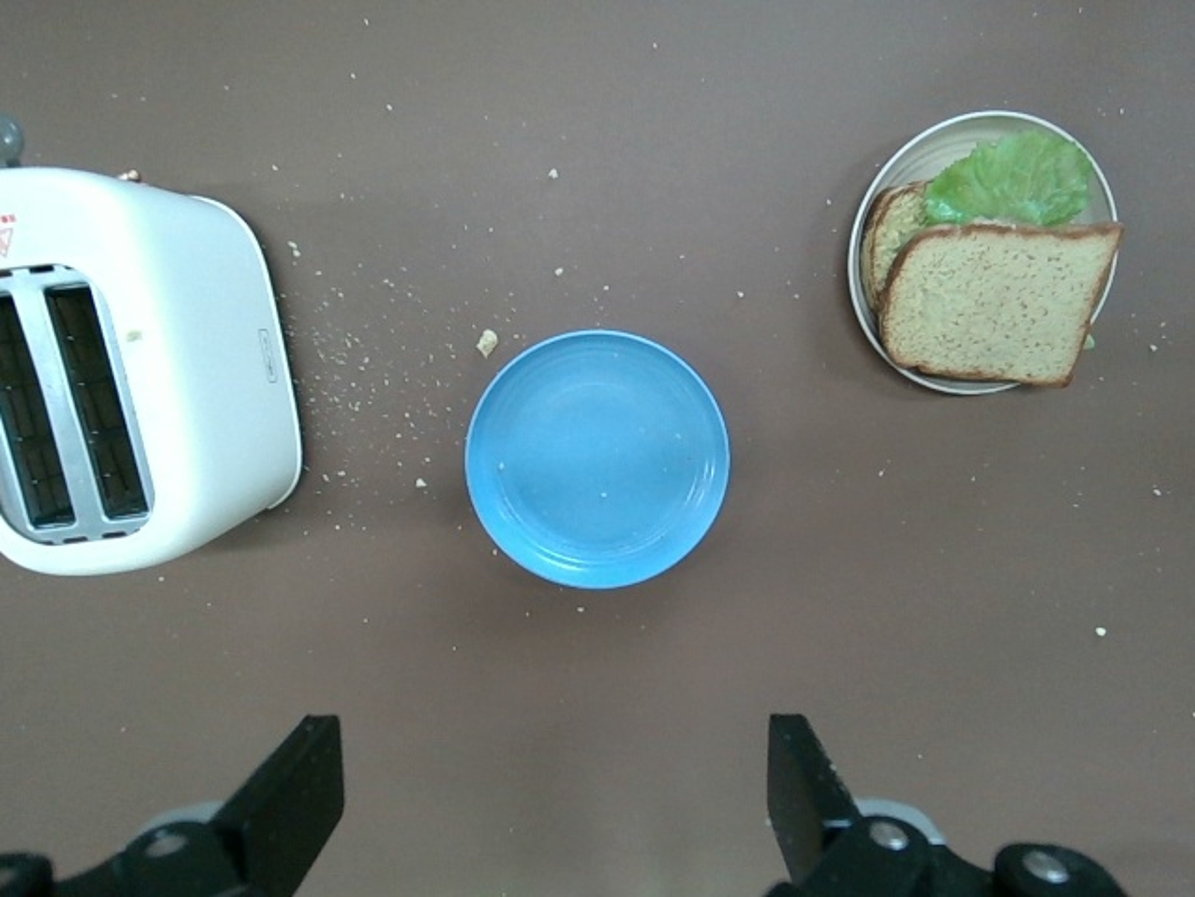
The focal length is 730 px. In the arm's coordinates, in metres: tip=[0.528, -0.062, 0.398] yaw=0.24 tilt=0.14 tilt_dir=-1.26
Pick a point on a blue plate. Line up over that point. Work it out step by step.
Blue plate: at (600, 447)
Spot straight below the gripper: (584, 419)
Offset right in the picture ≈ 0.011 m
Offset up in the picture ≈ -0.022 m
Picture right, in the arm's axes = (cos(yaw), sin(yaw)) = (cos(0.24), sin(0.24)) = (0.971, 0.238)
Picture up, in the arm's axes = (-sin(yaw), cos(yaw)) = (-0.238, 0.971)
Move = offset right × picture right + offset up × picture up = 0.011 × (0.971, 0.238) + (-0.022) × (-0.238, 0.971) = (0.016, -0.019) m
Goal = tip + move = (0.528, -0.062) + (0.016, -0.019) = (0.544, -0.081) m
Length of the move = √(0.016² + (-0.019)²) = 0.025 m
Lined up before moving (within 0.02 m)? 0.025 ≥ 0.02, so no
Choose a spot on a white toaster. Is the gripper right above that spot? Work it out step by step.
White toaster: at (152, 415)
Spot straight below the gripper: (584, 419)
Offset right in the picture ≈ -0.232 m
Offset up in the picture ≈ 0.036 m
Picture right, in the arm's axes = (cos(yaw), sin(yaw)) = (cos(0.24), sin(0.24)) = (0.971, 0.238)
Picture up, in the arm's axes = (-sin(yaw), cos(yaw)) = (-0.238, 0.971)
Move = offset right × picture right + offset up × picture up = -0.232 × (0.971, 0.238) + 0.036 × (-0.238, 0.971) = (-0.234, -0.020) m
Goal = tip + move = (0.528, -0.062) + (-0.234, -0.020) = (0.294, -0.082) m
Length of the move = √((-0.234)² + (-0.020)²) = 0.235 m
Lined up (within 0.02 m)? 0.235 ≥ 0.02, so no
